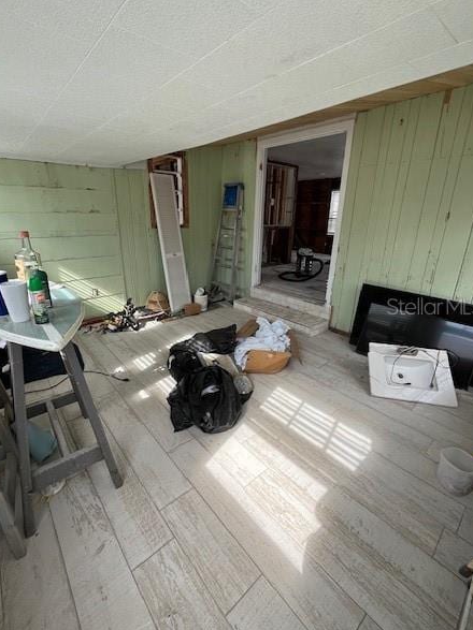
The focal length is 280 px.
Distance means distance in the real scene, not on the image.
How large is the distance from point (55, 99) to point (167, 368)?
2080 millimetres

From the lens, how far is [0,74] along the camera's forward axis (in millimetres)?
1130

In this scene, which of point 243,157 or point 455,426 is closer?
point 455,426

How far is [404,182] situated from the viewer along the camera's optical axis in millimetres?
2680

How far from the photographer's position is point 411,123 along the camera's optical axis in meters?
2.55

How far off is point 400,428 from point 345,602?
1.18 metres

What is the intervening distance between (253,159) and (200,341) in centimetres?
278

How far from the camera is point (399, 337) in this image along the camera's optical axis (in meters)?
2.81

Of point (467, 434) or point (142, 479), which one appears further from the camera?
point (467, 434)

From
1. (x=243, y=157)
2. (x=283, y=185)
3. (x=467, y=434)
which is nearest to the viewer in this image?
(x=467, y=434)

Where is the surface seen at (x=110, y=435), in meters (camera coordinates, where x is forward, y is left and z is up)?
(1.86, 0.84, -0.79)

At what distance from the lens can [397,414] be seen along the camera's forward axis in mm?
2139

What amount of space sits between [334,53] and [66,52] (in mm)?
1022

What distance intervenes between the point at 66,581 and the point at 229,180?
14.7 feet

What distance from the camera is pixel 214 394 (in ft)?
6.54

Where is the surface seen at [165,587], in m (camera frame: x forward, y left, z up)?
(1.14, 0.29, -1.08)

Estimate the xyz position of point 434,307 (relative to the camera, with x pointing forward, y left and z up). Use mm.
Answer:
(2686, -1871, 77)

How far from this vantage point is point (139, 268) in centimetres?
389

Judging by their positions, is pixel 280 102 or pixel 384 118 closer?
pixel 280 102

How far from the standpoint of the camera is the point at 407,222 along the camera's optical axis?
2.74 m

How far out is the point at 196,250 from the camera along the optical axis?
444cm

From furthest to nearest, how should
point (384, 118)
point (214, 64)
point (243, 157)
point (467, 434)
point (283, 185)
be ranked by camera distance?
point (283, 185) → point (243, 157) → point (384, 118) → point (467, 434) → point (214, 64)

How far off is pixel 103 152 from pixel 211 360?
7.52ft
